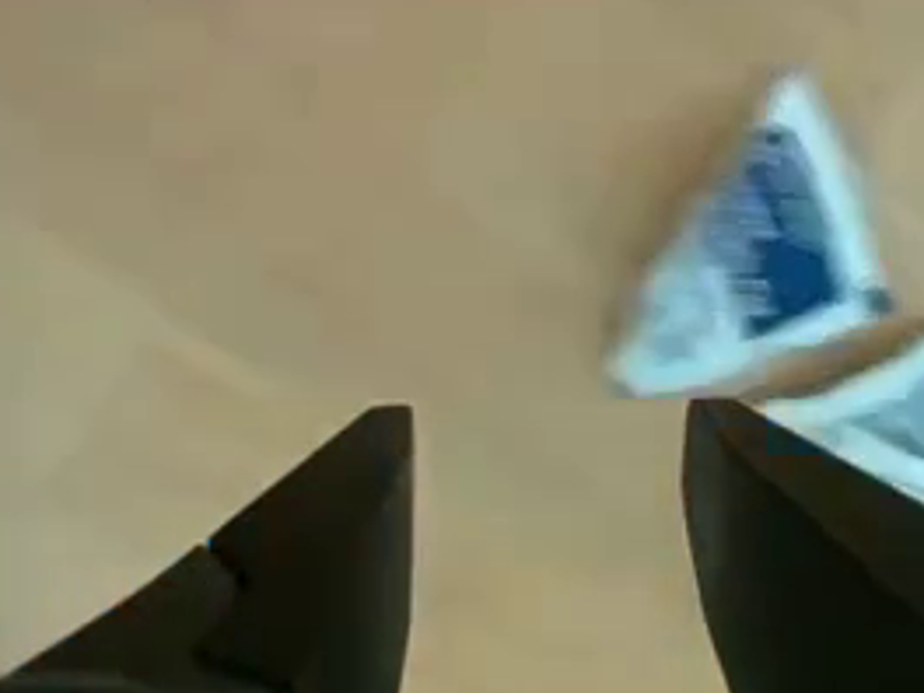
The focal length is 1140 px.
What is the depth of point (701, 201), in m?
0.193
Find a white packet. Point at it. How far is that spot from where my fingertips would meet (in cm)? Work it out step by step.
Where the fingertips would meet: at (543, 445), depth ~ 10.9 cm
White packet: at (761, 285), depth ~ 19.4 cm
Ahead = object depth - fingertip depth = 19.4 - 10.9 = 8.5 cm
Right of the fingertips ~ 4.6 cm
Down from the fingertips ~ -1.3 cm
Distance = sqrt(ahead**2 + right**2 + down**2) = sqrt(8.5**2 + 4.6**2 + (-1.3)**2) = 9.8 cm
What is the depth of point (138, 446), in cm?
21.3
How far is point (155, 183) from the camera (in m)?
0.196
